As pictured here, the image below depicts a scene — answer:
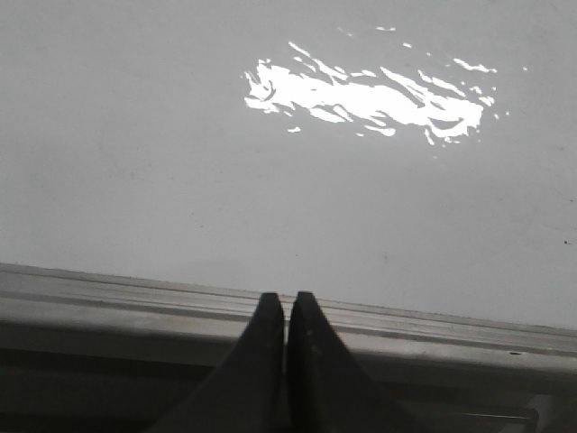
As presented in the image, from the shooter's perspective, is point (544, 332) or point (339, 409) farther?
point (544, 332)

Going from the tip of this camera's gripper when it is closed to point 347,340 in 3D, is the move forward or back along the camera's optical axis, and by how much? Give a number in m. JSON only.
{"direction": "forward", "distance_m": 0.048}

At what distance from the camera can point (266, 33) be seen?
0.19 m

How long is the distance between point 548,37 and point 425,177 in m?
0.10

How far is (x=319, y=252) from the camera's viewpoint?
0.579 ft

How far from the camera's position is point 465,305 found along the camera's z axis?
18.2 cm

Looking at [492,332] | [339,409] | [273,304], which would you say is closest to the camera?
[339,409]

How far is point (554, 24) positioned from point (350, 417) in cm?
22.2

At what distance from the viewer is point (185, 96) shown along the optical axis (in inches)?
6.95

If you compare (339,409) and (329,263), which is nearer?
(339,409)

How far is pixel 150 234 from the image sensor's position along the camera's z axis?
16.6 cm

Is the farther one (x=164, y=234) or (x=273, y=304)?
(x=164, y=234)

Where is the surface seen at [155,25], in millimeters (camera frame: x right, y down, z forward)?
(-53, -69, 178)

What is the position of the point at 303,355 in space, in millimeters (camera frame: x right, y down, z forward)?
(3, 30, 85)

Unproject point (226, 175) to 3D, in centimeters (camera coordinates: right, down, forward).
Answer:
(-2.5, -0.9, 17.5)

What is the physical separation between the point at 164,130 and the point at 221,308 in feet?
0.23

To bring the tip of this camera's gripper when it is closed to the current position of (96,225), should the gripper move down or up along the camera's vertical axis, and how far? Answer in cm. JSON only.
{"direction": "up", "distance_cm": 2.3}

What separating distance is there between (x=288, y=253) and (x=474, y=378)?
85mm

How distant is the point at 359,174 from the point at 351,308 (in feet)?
0.18

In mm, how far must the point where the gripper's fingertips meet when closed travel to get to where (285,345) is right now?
15

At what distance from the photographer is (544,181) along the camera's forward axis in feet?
0.66

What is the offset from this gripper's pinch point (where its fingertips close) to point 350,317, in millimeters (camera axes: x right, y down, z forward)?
(24, 12, 53)

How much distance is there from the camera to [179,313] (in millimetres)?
156

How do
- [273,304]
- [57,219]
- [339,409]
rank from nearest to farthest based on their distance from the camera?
1. [339,409]
2. [273,304]
3. [57,219]

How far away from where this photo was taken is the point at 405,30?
200 millimetres

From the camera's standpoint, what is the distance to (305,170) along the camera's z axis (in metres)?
0.18

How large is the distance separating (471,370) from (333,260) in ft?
0.22
